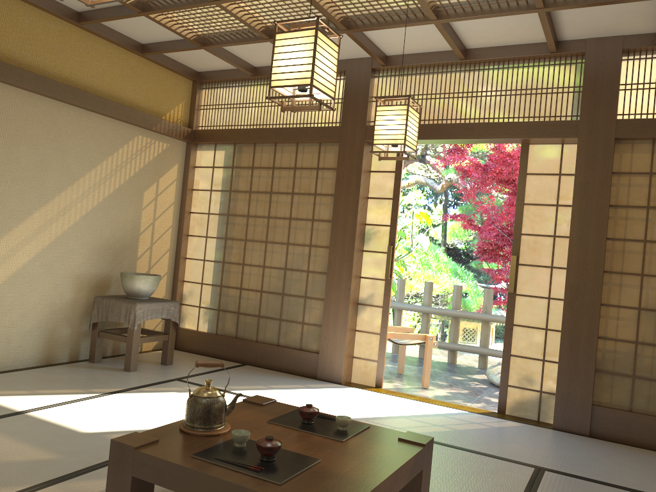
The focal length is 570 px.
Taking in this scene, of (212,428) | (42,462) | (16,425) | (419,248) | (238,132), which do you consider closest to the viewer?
(212,428)

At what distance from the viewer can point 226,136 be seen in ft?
19.4

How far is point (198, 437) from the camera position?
2359 millimetres

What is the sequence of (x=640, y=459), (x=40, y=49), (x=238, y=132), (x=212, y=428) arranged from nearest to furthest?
1. (x=212, y=428)
2. (x=640, y=459)
3. (x=40, y=49)
4. (x=238, y=132)

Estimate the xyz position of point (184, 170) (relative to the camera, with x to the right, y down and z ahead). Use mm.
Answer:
(-1548, -814, 6143)

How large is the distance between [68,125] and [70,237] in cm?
97

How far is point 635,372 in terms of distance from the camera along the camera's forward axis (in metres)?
4.16

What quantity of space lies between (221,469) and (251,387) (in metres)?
2.70

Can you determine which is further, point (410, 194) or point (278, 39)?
point (410, 194)

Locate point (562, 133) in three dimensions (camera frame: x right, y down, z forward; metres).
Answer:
(1.81, -0.87, 4.40)

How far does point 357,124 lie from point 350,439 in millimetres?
3338

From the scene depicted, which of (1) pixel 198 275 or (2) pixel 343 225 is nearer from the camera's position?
(2) pixel 343 225

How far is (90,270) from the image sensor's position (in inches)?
204

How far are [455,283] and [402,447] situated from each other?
869 cm

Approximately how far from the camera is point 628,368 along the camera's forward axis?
4.18m

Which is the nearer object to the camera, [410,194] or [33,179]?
[33,179]

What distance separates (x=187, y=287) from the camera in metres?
6.15

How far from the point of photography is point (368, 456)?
233 cm

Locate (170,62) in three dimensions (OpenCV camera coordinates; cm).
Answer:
(-160, -186, 576)

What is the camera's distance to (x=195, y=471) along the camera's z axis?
2019 millimetres

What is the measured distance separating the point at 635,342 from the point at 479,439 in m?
1.40

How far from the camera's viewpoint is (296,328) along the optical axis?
5.49 metres

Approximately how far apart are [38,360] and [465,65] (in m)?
4.41
